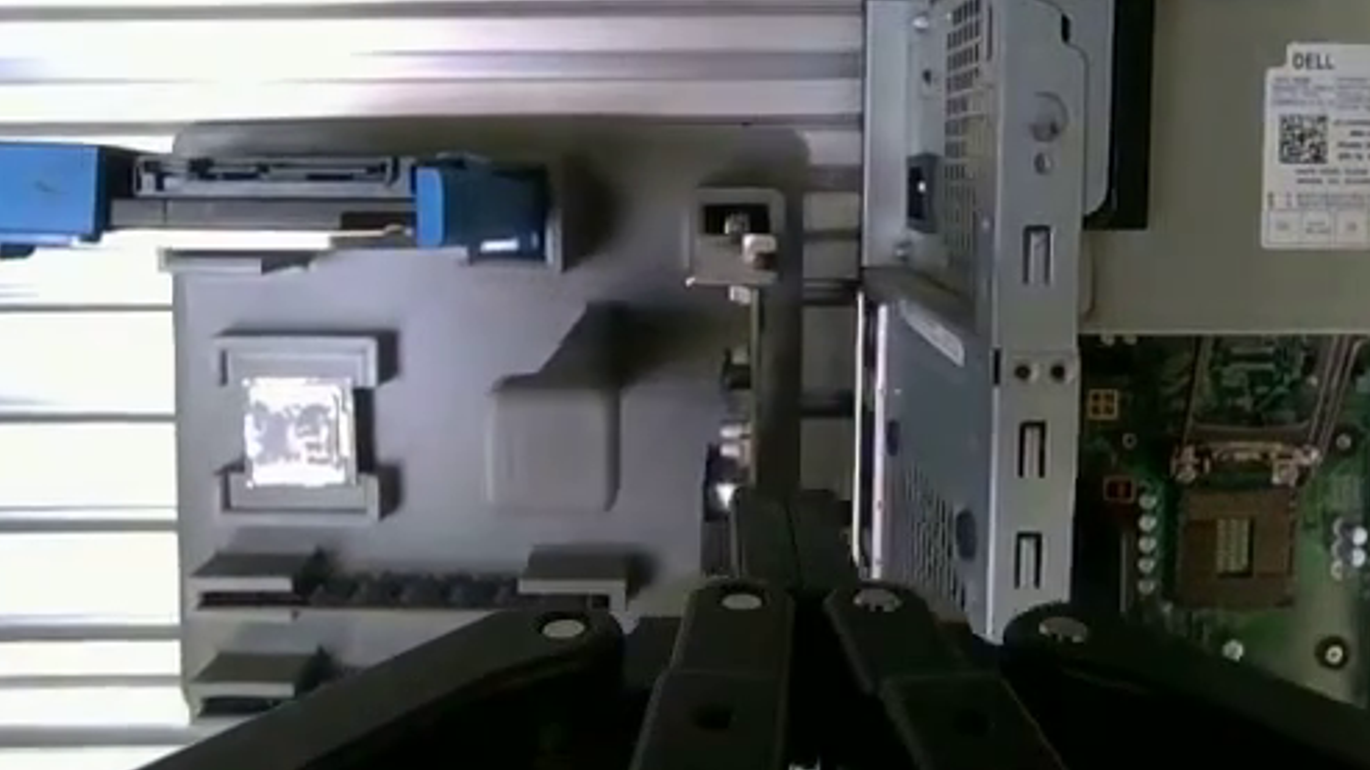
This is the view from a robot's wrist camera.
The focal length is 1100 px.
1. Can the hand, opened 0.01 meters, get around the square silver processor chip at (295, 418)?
Nope.
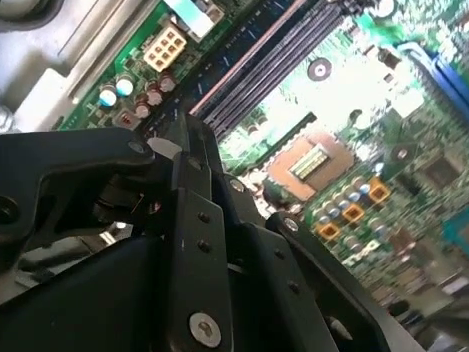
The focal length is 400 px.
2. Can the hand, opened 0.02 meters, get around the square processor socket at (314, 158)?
Nope.
